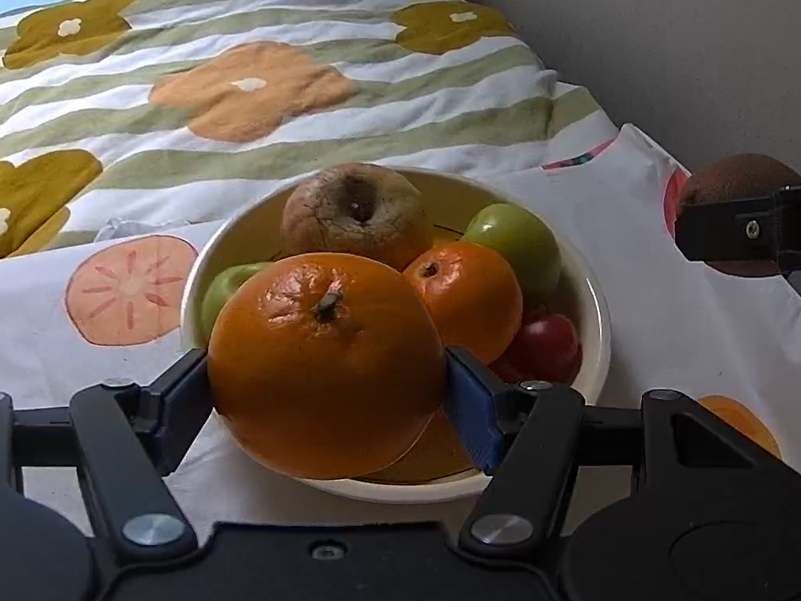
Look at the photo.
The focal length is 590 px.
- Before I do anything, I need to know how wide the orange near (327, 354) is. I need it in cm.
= 5.3
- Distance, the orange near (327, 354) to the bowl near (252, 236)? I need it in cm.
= 19.5
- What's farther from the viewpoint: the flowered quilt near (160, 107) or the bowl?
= flowered quilt
